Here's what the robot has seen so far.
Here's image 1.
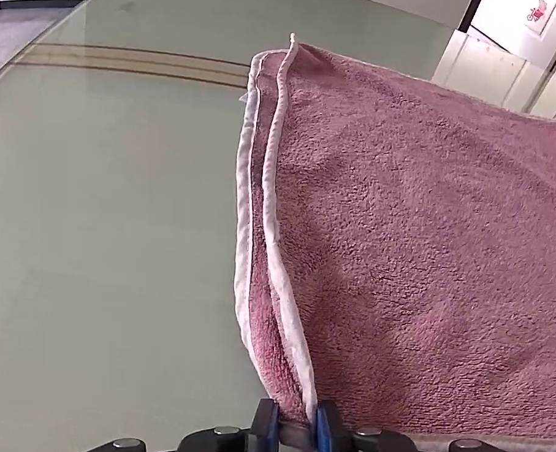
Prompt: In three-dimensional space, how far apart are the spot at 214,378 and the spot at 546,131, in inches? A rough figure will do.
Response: 16 in

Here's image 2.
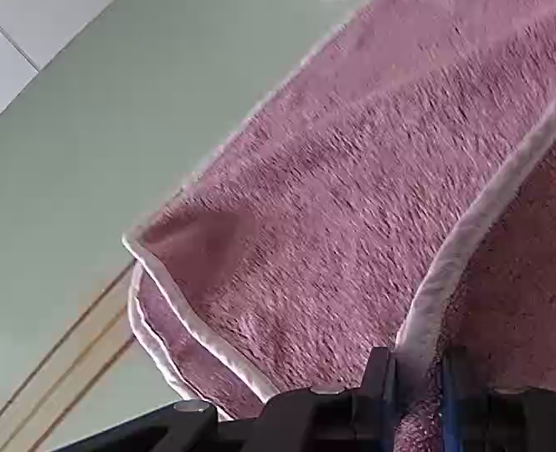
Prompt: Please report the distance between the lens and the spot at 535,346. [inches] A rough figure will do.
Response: 6 in

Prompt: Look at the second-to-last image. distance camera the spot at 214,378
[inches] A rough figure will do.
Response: 7 in

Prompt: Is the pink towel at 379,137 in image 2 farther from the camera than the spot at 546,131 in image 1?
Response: no

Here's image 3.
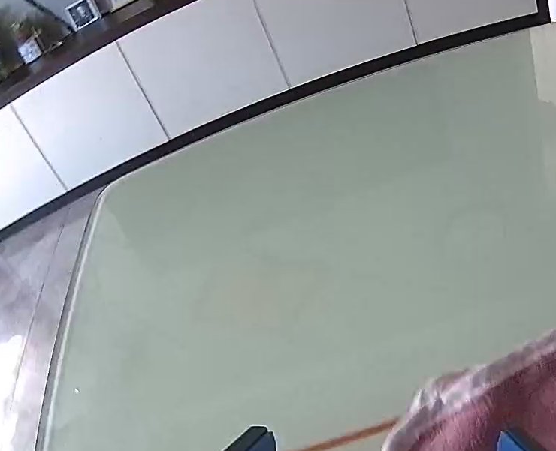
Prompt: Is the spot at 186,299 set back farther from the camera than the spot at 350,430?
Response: yes

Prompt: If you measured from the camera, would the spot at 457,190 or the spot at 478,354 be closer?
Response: the spot at 478,354

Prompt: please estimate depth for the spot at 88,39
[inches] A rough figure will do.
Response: 58 in

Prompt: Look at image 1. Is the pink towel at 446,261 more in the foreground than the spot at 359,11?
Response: yes

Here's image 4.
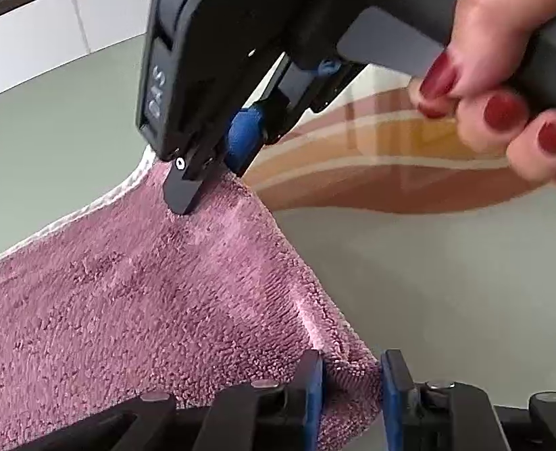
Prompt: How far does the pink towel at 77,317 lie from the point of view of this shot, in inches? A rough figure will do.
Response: 8 in

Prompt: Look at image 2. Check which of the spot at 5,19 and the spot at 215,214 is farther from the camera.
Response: the spot at 5,19

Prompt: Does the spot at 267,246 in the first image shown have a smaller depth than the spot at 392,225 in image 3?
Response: yes

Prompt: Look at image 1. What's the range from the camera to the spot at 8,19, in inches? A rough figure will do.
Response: 60 in

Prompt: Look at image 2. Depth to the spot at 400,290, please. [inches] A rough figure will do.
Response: 8 in

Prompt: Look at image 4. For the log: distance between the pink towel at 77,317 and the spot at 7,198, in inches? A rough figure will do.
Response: 6 in

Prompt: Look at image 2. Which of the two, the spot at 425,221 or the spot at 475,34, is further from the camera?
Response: the spot at 475,34

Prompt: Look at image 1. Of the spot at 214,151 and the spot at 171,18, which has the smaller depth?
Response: the spot at 214,151

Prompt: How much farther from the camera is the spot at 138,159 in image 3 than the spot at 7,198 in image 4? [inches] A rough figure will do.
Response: 53 in

